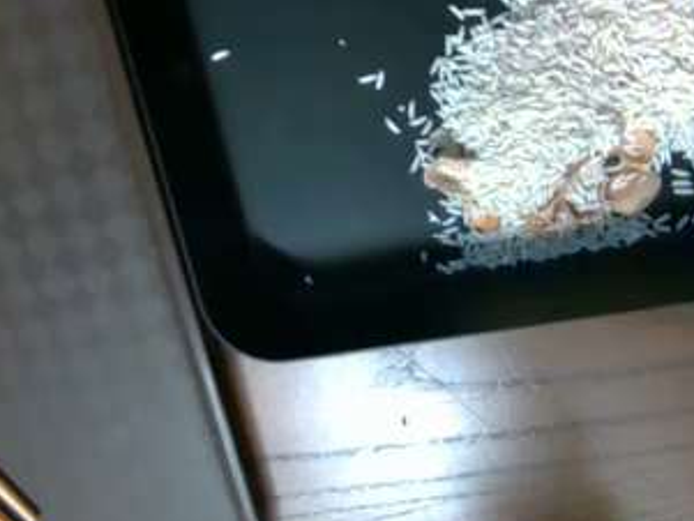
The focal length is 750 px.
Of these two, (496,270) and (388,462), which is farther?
(388,462)

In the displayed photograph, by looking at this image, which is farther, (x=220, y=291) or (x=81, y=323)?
(x=81, y=323)

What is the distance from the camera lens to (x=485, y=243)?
0.277 m

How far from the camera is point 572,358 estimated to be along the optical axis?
0.951 feet

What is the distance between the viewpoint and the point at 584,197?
0.871 ft

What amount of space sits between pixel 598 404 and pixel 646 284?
6.0cm

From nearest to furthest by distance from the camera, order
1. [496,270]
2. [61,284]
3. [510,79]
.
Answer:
[510,79], [496,270], [61,284]

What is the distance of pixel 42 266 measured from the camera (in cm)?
30.5

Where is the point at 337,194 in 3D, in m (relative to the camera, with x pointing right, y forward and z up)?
(-0.003, 0.280, 0.024)

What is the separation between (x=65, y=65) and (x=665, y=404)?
0.263m

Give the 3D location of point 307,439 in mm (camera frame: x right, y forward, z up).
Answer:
(-17, 317, -76)

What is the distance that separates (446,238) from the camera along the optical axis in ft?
0.915

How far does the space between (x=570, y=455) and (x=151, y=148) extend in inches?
7.99

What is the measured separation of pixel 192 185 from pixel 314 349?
74mm

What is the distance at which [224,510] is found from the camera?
33.1cm

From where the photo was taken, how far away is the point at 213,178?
278 mm

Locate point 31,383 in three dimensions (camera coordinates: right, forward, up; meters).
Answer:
(-0.138, 0.324, -0.054)

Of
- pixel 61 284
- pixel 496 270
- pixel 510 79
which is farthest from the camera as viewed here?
pixel 61 284

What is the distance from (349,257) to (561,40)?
0.349 feet

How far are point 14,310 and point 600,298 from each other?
235 millimetres

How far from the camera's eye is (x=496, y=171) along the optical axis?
26.7 cm

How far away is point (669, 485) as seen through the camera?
0.989ft
